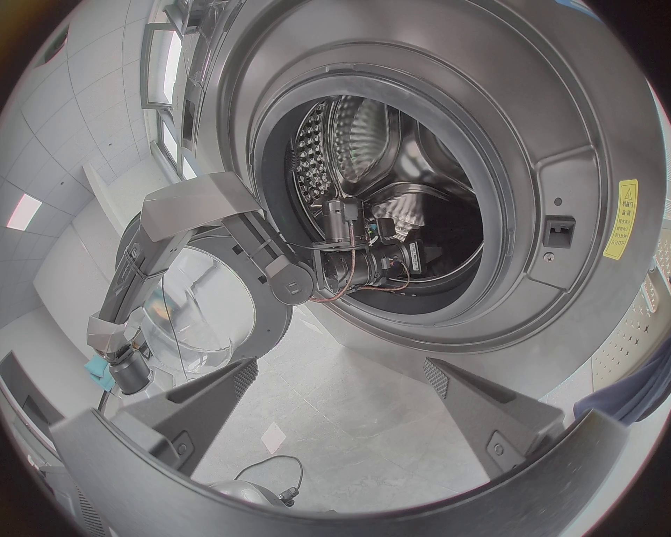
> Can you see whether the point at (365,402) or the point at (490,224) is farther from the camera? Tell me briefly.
Looks like the point at (365,402).
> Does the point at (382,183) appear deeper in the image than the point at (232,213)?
yes
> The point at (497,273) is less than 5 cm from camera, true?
no
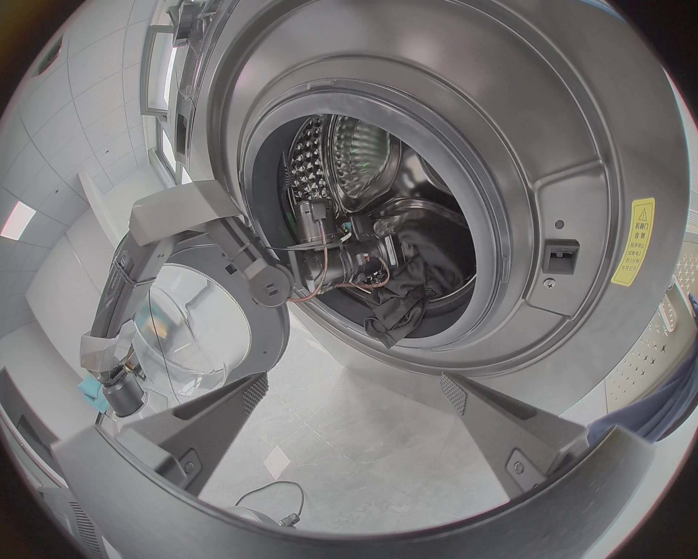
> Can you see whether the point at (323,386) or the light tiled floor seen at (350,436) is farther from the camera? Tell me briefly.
Looks like the point at (323,386).
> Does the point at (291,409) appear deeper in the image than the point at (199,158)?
yes
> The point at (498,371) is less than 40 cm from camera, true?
yes
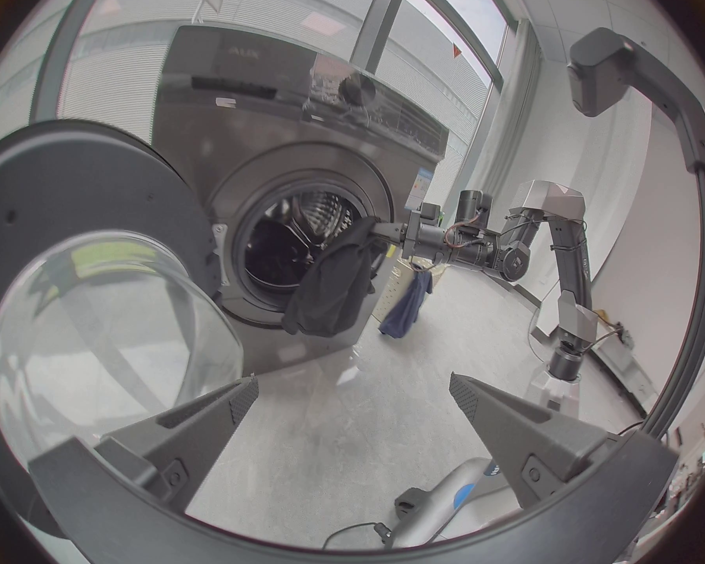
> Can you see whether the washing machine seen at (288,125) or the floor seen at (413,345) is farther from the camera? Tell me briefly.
Looks like the floor.
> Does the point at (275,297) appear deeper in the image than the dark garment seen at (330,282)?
yes
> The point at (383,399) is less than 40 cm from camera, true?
no
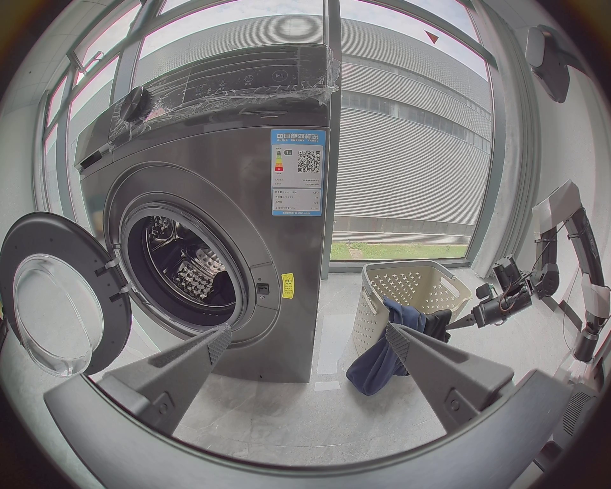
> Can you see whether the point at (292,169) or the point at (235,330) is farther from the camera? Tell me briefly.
Looks like the point at (235,330).
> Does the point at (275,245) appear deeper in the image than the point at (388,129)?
no
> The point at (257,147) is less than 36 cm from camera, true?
yes
